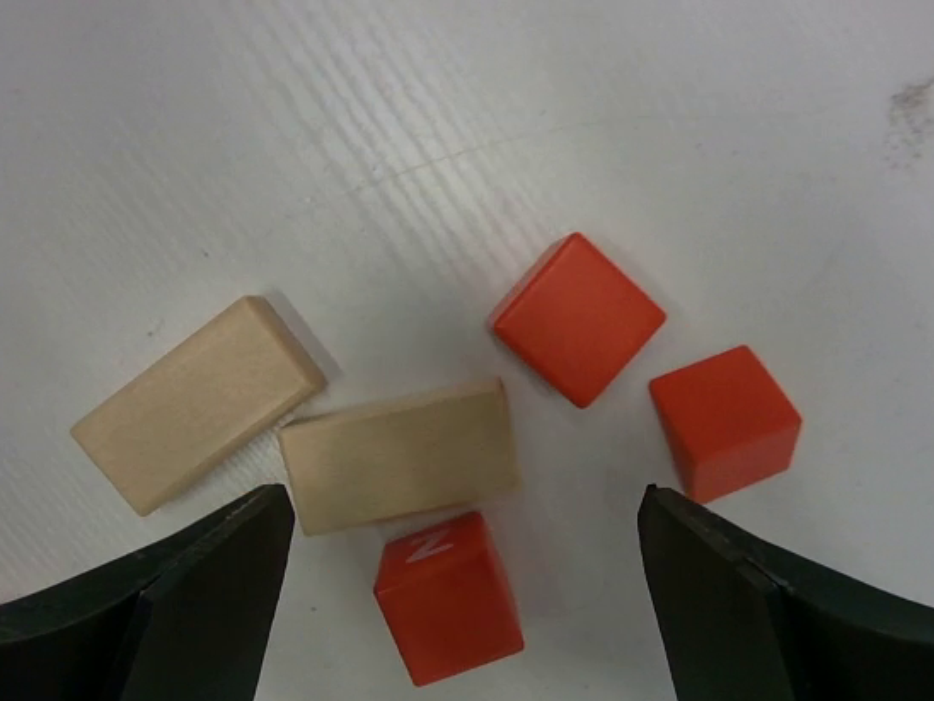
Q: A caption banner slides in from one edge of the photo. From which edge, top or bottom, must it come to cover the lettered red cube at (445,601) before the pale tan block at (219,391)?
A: Bottom
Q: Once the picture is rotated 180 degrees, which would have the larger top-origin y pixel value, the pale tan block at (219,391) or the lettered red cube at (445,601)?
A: The pale tan block
